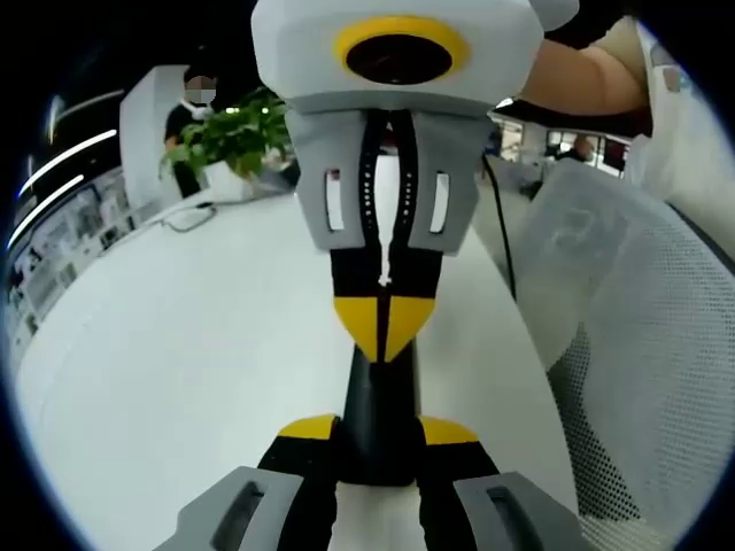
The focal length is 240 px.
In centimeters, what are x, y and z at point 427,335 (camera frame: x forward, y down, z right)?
(18.2, 3.1, 3.8)

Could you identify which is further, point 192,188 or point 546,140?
point 546,140

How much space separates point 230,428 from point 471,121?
21.2cm

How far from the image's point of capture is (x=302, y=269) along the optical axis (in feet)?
0.877

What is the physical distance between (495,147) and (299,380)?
18.133 ft

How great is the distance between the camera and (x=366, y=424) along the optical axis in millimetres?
119

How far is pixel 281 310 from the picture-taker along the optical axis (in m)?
0.212

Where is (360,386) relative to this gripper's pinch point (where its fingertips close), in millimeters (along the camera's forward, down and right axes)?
(15, 5, -9)

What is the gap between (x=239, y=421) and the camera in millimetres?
124

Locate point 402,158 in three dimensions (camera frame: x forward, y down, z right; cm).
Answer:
(9.8, -6.2, 1.1)

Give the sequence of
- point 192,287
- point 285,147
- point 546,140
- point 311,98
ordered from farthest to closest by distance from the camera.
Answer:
1. point 546,140
2. point 285,147
3. point 192,287
4. point 311,98

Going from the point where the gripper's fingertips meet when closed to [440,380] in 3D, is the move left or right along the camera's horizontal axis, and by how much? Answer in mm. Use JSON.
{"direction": "right", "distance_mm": 43}

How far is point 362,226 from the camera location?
0.100m

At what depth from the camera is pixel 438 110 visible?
0.240ft

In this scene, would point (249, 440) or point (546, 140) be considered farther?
point (546, 140)

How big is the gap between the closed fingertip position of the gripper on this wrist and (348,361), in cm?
4.7

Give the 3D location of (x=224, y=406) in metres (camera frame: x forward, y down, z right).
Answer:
(0.131, 0.078, -0.107)

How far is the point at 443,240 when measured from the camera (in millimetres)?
104

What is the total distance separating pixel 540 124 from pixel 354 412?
5.653 meters

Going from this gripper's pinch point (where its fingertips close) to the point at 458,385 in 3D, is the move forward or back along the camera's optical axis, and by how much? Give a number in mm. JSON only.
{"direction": "forward", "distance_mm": 21}

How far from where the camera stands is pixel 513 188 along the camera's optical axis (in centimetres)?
364.3

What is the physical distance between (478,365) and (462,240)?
0.096 metres

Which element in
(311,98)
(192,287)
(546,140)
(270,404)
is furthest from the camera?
(546,140)

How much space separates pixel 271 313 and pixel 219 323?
2.22 inches

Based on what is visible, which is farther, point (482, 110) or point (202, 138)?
point (202, 138)

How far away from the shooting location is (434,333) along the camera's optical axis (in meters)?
0.183

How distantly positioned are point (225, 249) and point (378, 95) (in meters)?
0.356
